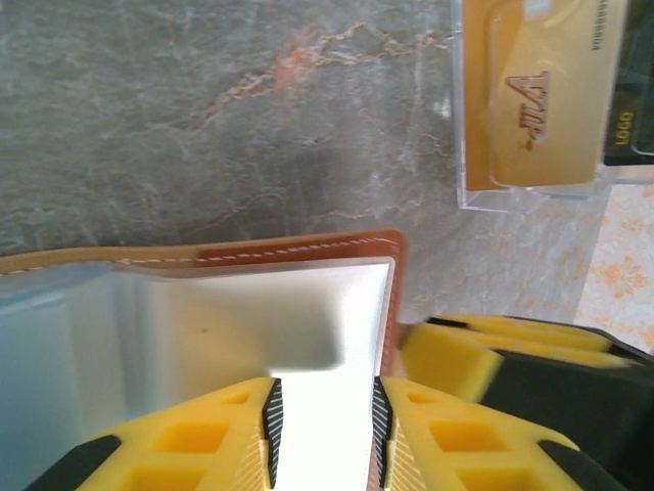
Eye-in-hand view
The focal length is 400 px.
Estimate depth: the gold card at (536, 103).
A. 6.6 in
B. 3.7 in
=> A. 6.6 in
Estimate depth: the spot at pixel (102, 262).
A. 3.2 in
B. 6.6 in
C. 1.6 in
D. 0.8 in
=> A. 3.2 in
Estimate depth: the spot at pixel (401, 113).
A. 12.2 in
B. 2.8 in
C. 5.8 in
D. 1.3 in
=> C. 5.8 in
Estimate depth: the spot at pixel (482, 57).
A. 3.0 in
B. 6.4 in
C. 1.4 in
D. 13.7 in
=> B. 6.4 in
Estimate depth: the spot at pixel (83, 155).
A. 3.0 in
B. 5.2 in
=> A. 3.0 in
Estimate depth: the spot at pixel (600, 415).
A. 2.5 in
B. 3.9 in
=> B. 3.9 in
